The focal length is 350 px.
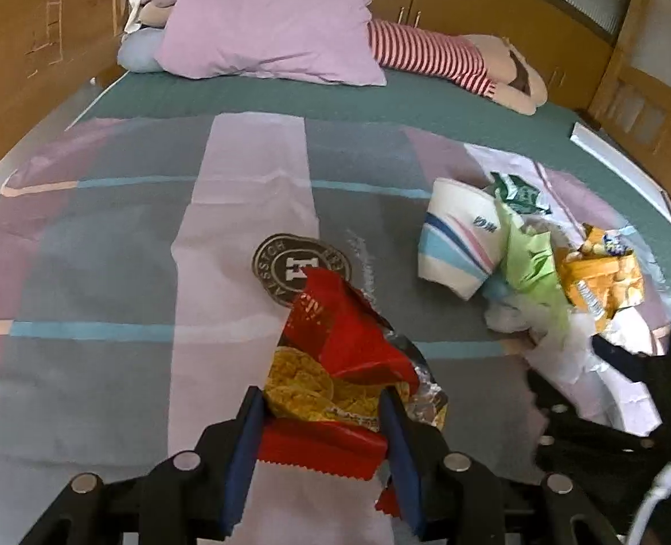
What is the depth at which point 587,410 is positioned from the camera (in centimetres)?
24.4

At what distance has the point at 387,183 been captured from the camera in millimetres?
411

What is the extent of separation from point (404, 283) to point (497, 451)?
160mm

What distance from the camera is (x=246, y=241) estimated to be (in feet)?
0.990

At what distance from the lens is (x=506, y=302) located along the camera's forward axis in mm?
274

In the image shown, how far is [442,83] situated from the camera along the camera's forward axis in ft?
2.859

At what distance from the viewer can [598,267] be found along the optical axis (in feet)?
0.899

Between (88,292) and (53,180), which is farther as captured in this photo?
(53,180)

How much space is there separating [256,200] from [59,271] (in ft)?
0.671

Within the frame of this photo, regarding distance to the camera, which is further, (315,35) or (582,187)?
(315,35)

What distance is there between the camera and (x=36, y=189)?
30.9 centimetres

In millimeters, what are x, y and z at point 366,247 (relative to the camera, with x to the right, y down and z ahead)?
(28, -24, 325)

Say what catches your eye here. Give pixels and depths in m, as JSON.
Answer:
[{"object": "striped blanket", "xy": [106, 282], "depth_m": 0.246}, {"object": "crumpled green paper", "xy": [524, 255], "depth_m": 0.254}, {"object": "red snack bag", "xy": [336, 363], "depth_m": 0.109}, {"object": "lilac pillow", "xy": [266, 26], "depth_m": 0.605}, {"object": "round brown emblem", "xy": [278, 266], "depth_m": 0.290}, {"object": "striped paper cup", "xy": [455, 249], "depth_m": 0.275}]

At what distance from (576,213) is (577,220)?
2.2cm

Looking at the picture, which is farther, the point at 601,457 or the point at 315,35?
the point at 315,35

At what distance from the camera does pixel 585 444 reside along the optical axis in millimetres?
136

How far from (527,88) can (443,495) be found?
120.7cm

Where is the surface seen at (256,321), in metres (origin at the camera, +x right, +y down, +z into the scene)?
(-0.057, 0.035, 0.247)
